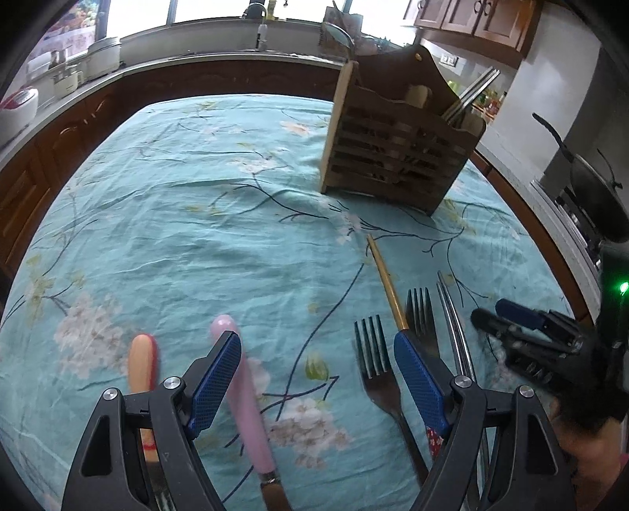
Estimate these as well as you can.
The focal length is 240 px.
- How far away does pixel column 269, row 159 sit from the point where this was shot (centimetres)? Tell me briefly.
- 26.2 cm, roughly.
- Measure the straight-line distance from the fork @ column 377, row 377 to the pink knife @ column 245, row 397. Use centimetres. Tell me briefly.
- About 8.3 cm, straight-line.
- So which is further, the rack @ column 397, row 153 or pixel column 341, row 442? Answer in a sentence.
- It's the rack @ column 397, row 153.
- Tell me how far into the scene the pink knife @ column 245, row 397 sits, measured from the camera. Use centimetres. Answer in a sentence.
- It's about 11.7 cm away.
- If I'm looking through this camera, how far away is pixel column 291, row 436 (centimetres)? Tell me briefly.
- Maybe 11.2 cm.
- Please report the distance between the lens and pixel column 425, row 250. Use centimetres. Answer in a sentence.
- It's about 22.8 cm away.
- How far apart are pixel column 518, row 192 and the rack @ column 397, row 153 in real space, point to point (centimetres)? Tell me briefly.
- Approximately 46.0 cm.
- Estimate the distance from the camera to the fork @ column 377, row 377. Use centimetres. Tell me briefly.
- Close to 14.3 cm.
